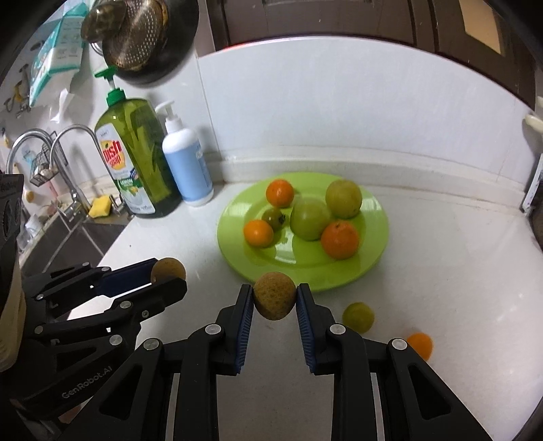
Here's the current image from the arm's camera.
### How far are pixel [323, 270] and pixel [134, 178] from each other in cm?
31.3 cm.

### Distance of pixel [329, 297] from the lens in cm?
20.0 cm.

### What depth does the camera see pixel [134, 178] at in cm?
27.7 cm.

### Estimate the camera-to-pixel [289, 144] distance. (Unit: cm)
33.0 cm.

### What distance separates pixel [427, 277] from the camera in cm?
19.3 cm.

